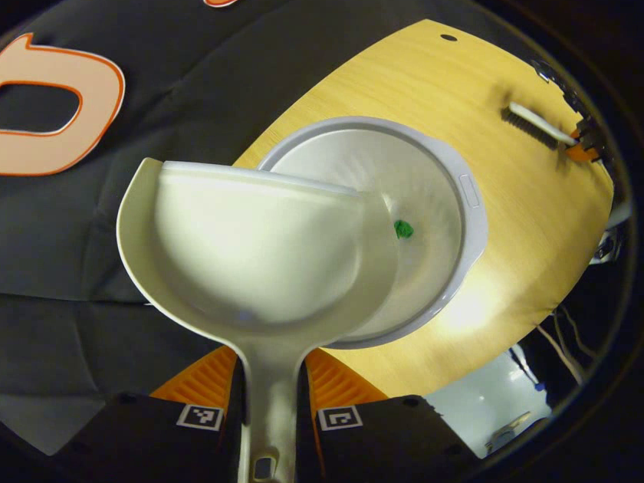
Depth reading at pixel (298, 80)? Report lengths in cm. Digits only. 41.0
how far between pixel (335, 83) and pixel (102, 142)
Report lengths in cm. Digits only. 51.2
Please tell me the depth of pixel (277, 247) as seen from the camera. Report lengths in cm. Digits only. 16.6
What's the range from the camera to pixel (295, 84)? Report lengths in cm. Digits only. 41.6
what depth is pixel (335, 83) at
Report lengths in cm. Digits only. 46.8
